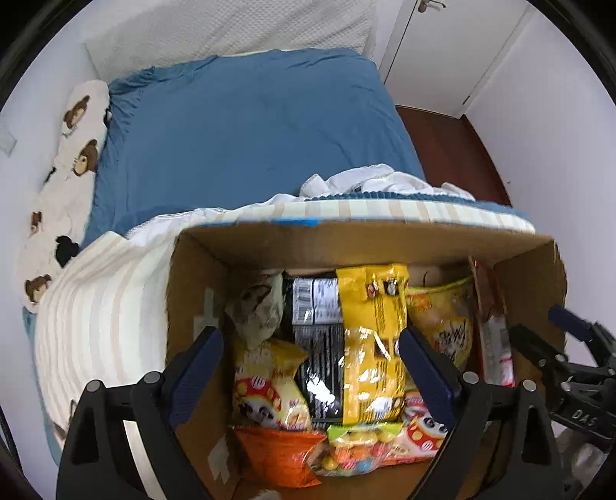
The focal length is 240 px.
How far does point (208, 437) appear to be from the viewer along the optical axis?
0.434 ft

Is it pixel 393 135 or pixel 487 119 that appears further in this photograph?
pixel 487 119

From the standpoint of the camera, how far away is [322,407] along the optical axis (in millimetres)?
169

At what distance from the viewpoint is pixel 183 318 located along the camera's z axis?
0.13 meters

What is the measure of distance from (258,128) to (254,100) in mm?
167

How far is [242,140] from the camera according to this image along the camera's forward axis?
2.234 feet

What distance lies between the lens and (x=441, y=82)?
46.08 inches

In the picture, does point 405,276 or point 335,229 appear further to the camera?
point 405,276

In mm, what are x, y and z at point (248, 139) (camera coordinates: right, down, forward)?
(-207, -402, 684)

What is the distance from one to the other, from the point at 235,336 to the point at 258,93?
3.018 ft

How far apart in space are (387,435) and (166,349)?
20.5 cm

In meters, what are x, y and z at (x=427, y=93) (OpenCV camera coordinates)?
(0.888, -1.281, 1.303)

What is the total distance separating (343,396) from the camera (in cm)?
17.1

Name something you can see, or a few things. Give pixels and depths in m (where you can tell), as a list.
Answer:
- tall yellow bag [372,342]: 0.182 m
- orange bag [281,454]: 0.153 m
- black pack [316,346]: 0.179 m
- open cardboard box [270,246]: 0.158 m
- blue bed [250,127]: 0.695 m
- striped blanket [96,315]

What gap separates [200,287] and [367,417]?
0.17m

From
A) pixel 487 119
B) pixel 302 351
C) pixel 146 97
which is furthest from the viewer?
pixel 487 119

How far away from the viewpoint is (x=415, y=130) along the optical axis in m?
1.39

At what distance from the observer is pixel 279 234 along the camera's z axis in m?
0.14
